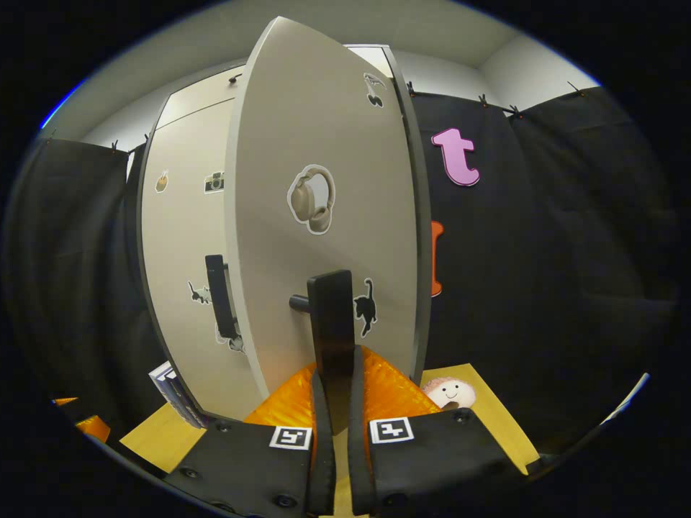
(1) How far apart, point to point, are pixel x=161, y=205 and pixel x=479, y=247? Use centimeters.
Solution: 63.2
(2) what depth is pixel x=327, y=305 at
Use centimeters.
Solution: 10.8
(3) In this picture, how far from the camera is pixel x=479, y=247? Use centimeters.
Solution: 52.1
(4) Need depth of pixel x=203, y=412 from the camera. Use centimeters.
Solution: 22.1
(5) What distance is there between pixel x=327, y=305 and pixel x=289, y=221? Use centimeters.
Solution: 5.0
